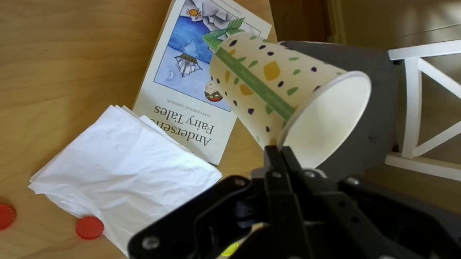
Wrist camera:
The breadth of the tapered cream paper cup located at (x=296, y=99) is about 3 inches.
The maximum extent of the tapered cream paper cup located at (x=296, y=99) is roughly 5 inches.
